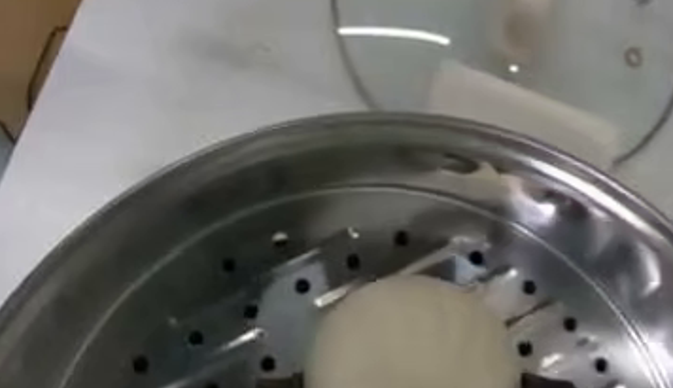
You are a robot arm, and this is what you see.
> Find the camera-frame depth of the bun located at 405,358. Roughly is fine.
22 centimeters
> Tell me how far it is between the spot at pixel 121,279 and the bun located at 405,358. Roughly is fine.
12 centimeters
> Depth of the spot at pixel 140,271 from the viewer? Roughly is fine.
26 centimeters
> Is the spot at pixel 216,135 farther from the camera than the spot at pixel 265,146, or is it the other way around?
the spot at pixel 216,135
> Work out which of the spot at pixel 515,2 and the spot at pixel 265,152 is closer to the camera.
the spot at pixel 265,152
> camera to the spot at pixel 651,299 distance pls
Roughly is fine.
23 centimeters
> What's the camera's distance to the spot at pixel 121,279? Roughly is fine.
25 centimeters
